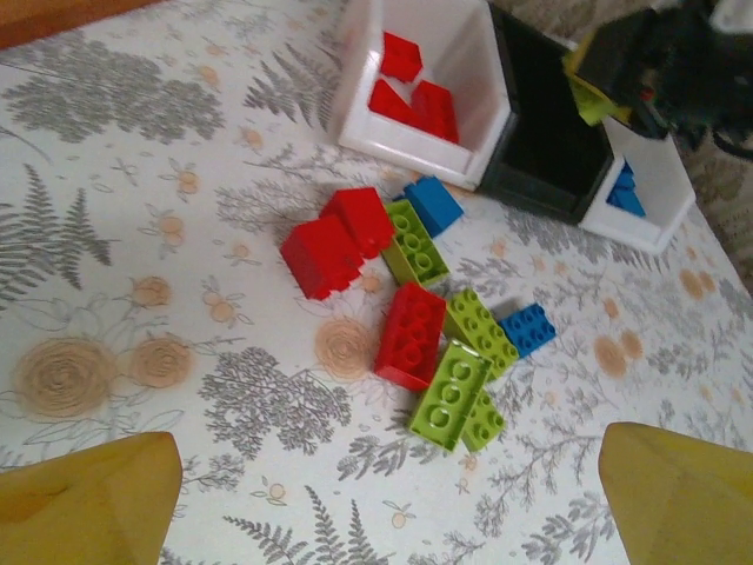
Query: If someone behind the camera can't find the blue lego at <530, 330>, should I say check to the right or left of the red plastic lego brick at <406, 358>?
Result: right
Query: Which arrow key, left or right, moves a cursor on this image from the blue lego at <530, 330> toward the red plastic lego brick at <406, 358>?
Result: left
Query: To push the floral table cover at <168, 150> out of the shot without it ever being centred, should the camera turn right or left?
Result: right
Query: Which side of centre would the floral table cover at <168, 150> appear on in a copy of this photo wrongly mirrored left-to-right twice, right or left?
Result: left
